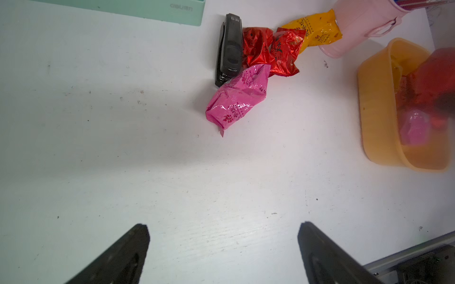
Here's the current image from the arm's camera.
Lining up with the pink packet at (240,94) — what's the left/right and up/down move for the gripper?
2.1 centimetres right, 4.3 centimetres up

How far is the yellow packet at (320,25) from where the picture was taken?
roughly 28.2 centimetres

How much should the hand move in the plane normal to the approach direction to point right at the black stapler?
0.6 centimetres right, 9.2 centimetres up

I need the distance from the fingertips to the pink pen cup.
roughly 37.6 centimetres

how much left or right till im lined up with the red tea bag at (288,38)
10.5 centimetres right

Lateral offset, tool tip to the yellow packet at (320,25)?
16.8 centimetres right

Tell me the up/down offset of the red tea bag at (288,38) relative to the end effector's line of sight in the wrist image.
10.9 centimetres up

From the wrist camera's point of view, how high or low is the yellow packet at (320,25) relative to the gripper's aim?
13.1 centimetres up

